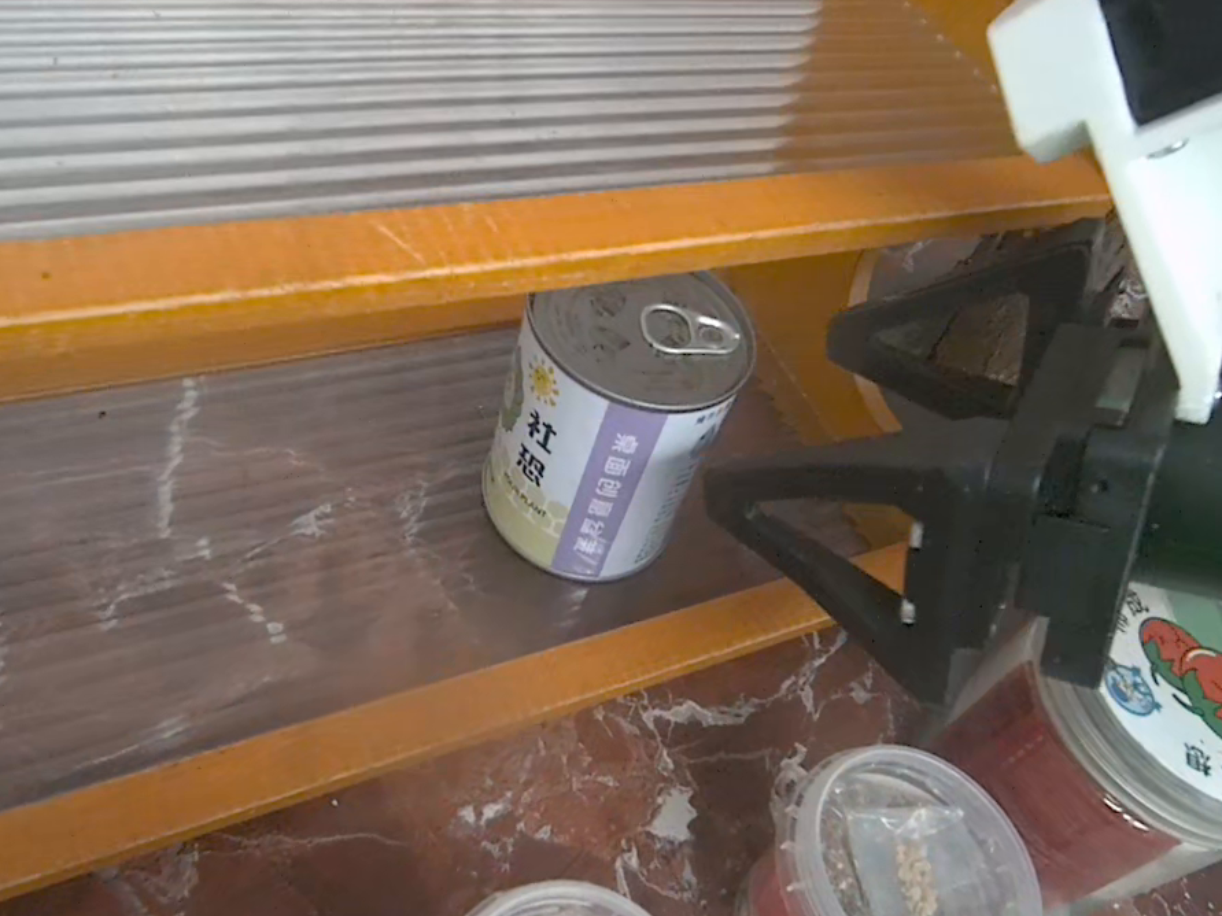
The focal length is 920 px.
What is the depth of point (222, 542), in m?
0.331
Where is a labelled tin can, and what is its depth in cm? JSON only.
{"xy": [612, 436], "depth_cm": 28.4}
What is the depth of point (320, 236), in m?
0.189
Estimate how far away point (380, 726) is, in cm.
28.2
